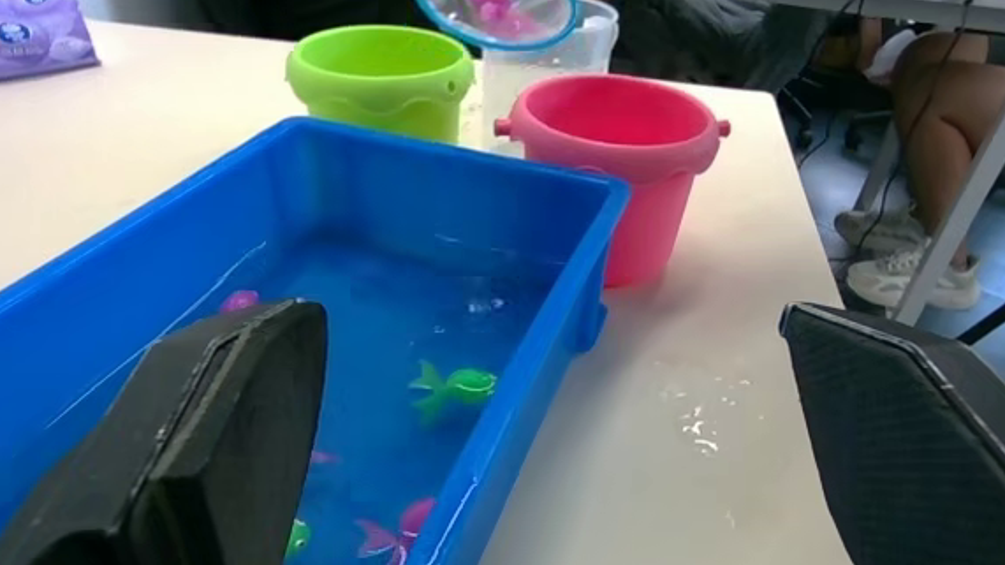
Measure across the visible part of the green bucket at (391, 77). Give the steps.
True size ~ 10.6 cm
Edge pixels: (288, 57), (464, 92)
Size in the image = sqrt((464 - 288)**2 + (92 - 57)**2) = 179 px
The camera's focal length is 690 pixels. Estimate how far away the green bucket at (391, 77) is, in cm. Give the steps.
Distance = focal length * true size / size in the image = 690 * 10.6 / 179 = 40.9 cm
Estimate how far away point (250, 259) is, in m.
0.35
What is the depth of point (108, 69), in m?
0.64
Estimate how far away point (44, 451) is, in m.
0.26
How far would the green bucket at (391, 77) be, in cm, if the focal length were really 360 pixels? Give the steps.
Distance = focal length * true size / size in the image = 360 * 10.6 / 179 = 21.3 cm
